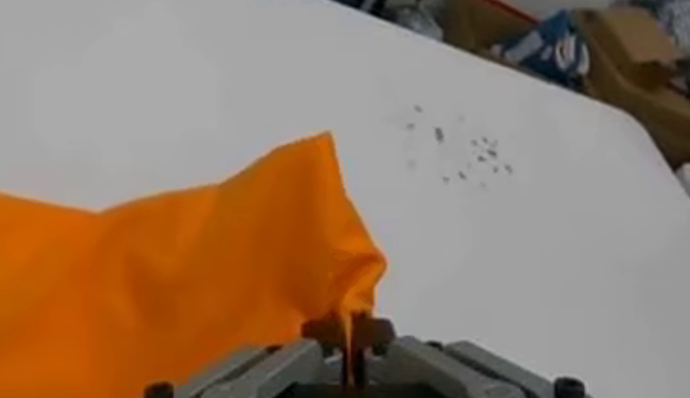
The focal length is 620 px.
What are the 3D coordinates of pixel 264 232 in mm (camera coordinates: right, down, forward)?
(-33, 13, 250)

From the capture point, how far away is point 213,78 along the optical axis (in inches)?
16.54

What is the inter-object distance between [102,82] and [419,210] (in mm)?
225

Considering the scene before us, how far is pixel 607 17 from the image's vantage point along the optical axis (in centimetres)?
209.3

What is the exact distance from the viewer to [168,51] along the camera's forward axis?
41.4 centimetres

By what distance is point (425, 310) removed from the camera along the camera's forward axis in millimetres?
380

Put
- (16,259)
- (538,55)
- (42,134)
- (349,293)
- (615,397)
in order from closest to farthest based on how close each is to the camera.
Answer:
1. (349,293)
2. (16,259)
3. (42,134)
4. (615,397)
5. (538,55)

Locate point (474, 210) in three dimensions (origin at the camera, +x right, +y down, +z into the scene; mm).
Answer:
(96, 8, 470)

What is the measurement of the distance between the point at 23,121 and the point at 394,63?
1.080 feet

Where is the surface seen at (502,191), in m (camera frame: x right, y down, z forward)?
(0.126, -0.007, 0.507)

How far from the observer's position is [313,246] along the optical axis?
0.812ft

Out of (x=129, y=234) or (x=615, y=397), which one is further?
(x=615, y=397)

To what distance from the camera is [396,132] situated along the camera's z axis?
1.593ft

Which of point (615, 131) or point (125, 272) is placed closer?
point (125, 272)

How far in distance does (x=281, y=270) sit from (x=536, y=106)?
18.24 inches

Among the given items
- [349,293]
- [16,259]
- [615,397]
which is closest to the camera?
[349,293]

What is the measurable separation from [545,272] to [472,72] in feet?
0.778

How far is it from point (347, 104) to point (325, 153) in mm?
230

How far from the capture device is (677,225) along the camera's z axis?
24.38 inches

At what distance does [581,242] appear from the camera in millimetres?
517

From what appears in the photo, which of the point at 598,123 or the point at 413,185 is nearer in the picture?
the point at 413,185

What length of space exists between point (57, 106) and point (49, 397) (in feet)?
0.538

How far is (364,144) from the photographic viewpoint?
1.495 ft
